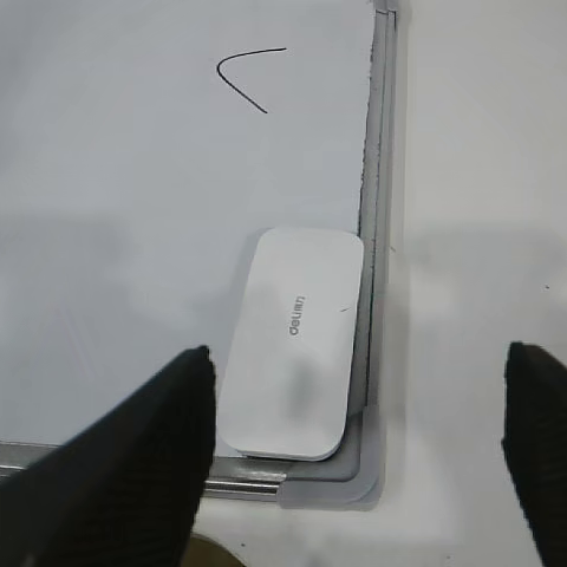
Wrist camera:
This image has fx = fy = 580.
Measured at the fingertips, my distance to the white glossy eraser at (282, 401) is 0.16 meters.
